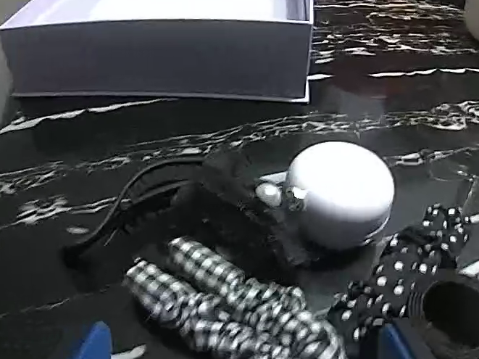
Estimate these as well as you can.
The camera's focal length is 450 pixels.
If the checked scrunchie @ x=239, y=316 were picked up and set down at the white round case @ x=340, y=196, it would have traveled across the image to the right.
The dotted scrunchie @ x=406, y=265 reaches the open lavender box @ x=181, y=26 after moving, by the camera's directions, 10.5 cm to the left, 13.5 cm up and 9.0 cm forward.
In the camera's frame, moving the checked scrunchie @ x=239, y=316 to where the black hair clip @ x=227, y=204 is takes 0.6 cm to the left, 4.1 cm up and 2.8 cm forward.
For the white round case @ x=340, y=196 versus the open lavender box @ x=181, y=26 in the camera frame, the vertical direction is down.
